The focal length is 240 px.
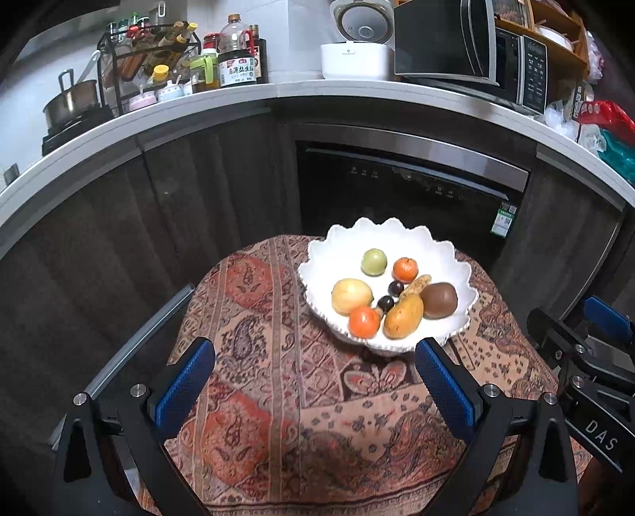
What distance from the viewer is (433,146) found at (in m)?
0.437

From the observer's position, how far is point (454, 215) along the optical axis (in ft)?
1.665

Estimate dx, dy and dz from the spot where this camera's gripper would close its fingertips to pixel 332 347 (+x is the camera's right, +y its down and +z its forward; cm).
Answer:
(2.6, 7.7, 20.8)

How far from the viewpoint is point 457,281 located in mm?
364

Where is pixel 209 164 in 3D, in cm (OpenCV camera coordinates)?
(-22.3, -22.4, 45.2)

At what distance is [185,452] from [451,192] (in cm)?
68.5

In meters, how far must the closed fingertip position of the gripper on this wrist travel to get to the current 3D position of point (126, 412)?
0.101

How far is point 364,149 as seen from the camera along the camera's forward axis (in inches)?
21.03

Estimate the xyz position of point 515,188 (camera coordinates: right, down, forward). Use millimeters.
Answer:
(440, -178, 378)

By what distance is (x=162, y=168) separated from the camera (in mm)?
358

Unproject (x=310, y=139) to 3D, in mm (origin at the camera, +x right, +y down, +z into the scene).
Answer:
(-11, -343, 579)

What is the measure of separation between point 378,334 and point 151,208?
448 millimetres

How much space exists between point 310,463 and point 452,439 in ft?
0.591

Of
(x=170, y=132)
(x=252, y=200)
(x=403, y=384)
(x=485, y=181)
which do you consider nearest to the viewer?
(x=403, y=384)

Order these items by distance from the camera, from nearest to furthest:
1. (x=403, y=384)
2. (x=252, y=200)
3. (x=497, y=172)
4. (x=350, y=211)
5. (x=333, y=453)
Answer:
(x=333, y=453) → (x=403, y=384) → (x=497, y=172) → (x=252, y=200) → (x=350, y=211)

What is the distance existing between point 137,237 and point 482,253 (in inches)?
30.31

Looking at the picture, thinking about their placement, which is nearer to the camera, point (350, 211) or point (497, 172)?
point (497, 172)

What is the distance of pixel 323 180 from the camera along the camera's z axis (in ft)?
2.115

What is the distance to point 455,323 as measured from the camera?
0.306m

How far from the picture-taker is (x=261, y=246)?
52.8 centimetres

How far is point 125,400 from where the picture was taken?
5.6 centimetres

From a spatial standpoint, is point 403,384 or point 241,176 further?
point 241,176

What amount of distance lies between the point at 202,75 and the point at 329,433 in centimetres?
81.6

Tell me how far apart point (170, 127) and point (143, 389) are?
45.0cm

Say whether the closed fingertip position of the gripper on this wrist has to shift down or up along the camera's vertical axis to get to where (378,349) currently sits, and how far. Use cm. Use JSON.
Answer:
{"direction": "down", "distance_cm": 6.2}

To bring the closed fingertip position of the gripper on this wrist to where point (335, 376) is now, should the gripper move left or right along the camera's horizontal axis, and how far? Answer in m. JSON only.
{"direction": "right", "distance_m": 0.028}

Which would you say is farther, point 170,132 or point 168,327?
point 168,327
